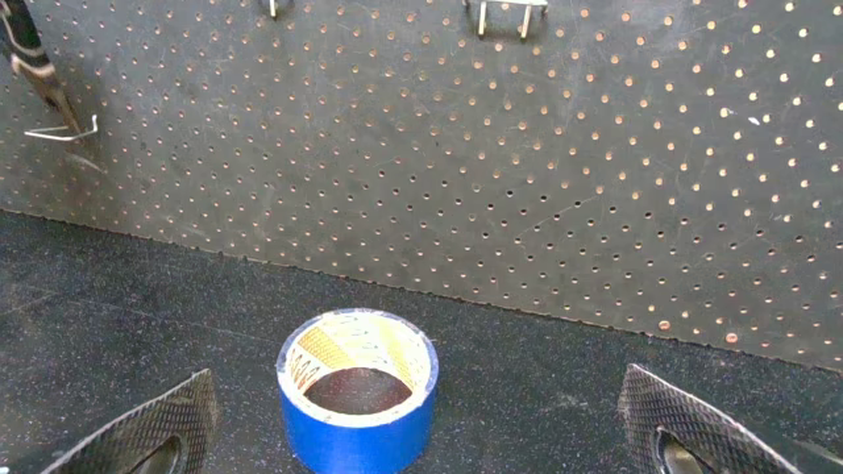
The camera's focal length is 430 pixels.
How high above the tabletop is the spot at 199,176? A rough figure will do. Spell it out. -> Seventy-five millimetres
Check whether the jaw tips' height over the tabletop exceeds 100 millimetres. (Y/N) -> Y
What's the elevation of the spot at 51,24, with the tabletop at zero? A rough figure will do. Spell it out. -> One hundred eighty-eight millimetres
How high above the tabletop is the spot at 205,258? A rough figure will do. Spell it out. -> Zero millimetres
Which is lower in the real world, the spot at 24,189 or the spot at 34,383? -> The spot at 34,383
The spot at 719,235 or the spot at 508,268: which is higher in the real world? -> The spot at 719,235
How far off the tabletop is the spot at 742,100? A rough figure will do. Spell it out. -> One hundred eighty-nine millimetres
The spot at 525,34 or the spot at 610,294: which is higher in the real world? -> The spot at 525,34
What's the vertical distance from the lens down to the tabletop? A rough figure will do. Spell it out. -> Two hundred thirty millimetres
